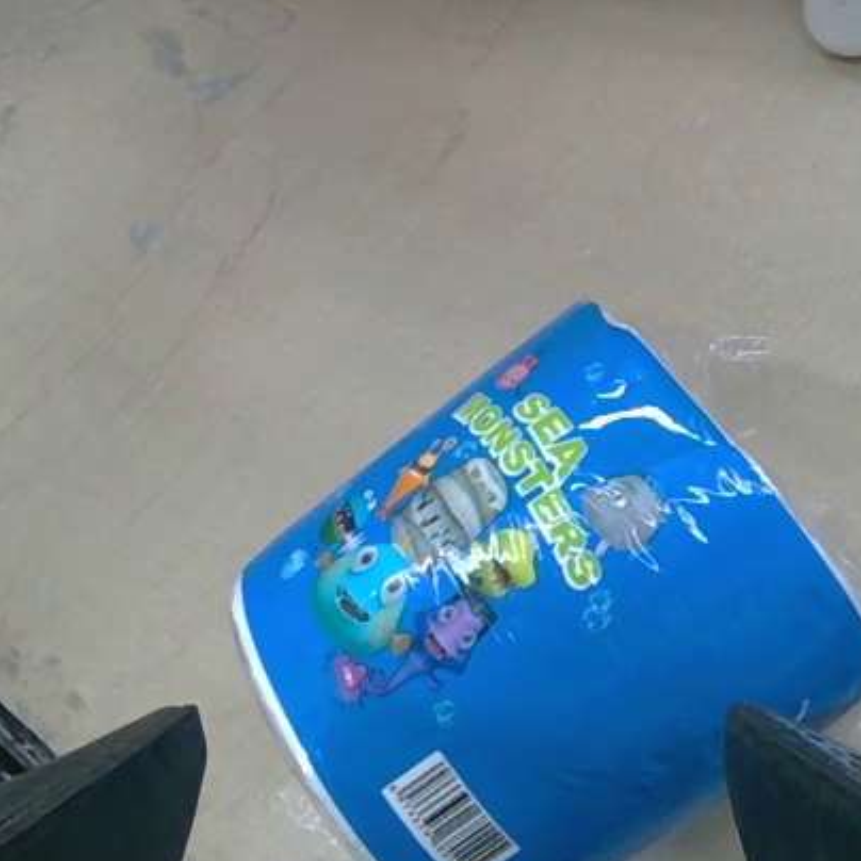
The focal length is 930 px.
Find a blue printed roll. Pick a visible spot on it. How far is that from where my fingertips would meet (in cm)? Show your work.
Where the fingertips would meet: pixel (455, 715), depth ≈ 14.6 cm
Blue printed roll: pixel (557, 582), depth ≈ 16.7 cm
Forward = object depth − fingertip depth = 16.7 − 14.6 = 2.1 cm
Right of the fingertips ≈ 1.8 cm
Down from the fingertips ≈ -1.9 cm
Straight-line distance = √(forward² + right² + down²) = √(2.1² + 1.8² + (-1.9)²) = 3.4 cm
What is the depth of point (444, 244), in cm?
32.8
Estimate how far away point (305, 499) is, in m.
0.32
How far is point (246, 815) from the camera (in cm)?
29.2
